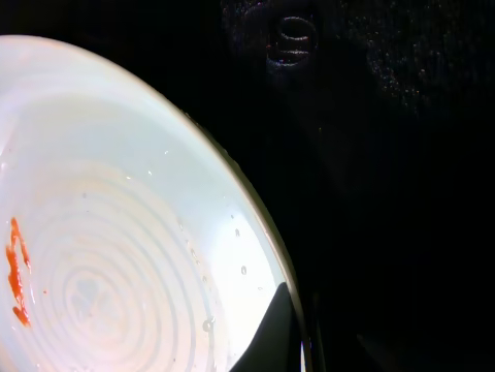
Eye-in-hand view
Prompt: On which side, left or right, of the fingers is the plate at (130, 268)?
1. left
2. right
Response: 1

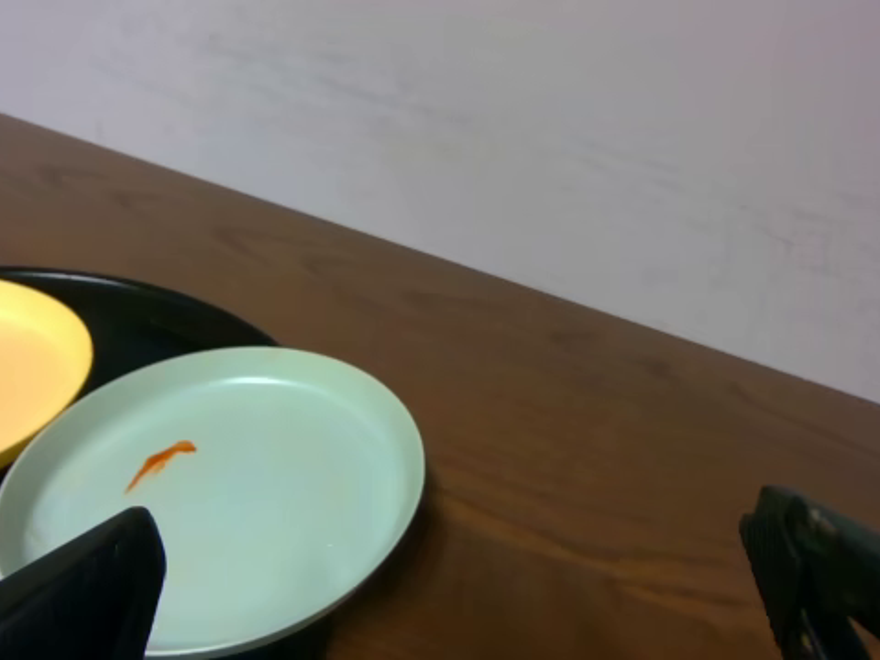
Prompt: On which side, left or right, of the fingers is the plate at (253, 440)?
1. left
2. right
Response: 1

